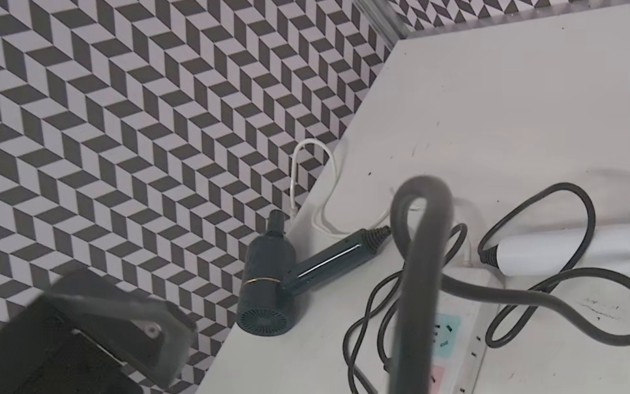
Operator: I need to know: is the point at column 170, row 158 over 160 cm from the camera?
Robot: No
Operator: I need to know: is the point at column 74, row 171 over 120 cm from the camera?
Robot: No
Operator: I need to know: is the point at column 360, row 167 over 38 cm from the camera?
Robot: Yes
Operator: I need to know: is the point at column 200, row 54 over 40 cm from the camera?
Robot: Yes
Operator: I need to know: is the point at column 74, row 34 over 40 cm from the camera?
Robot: Yes
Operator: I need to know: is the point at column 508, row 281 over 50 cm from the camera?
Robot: No
